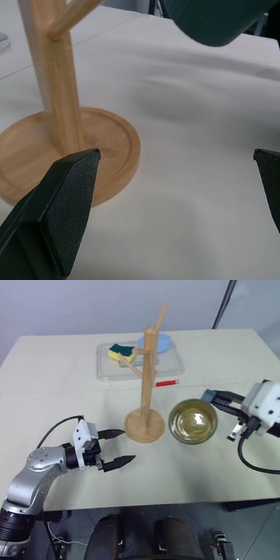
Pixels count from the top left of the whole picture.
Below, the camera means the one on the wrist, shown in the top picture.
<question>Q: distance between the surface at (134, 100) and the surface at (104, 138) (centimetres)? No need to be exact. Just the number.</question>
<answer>11</answer>
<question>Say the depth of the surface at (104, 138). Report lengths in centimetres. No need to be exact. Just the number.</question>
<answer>21</answer>
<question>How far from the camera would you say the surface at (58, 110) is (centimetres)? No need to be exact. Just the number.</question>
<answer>16</answer>
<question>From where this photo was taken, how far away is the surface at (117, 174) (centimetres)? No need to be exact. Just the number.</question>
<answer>18</answer>
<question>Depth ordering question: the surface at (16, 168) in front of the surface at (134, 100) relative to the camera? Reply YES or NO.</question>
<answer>YES</answer>
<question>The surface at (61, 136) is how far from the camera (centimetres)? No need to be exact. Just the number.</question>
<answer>18</answer>
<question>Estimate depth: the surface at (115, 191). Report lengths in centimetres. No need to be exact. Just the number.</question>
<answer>17</answer>
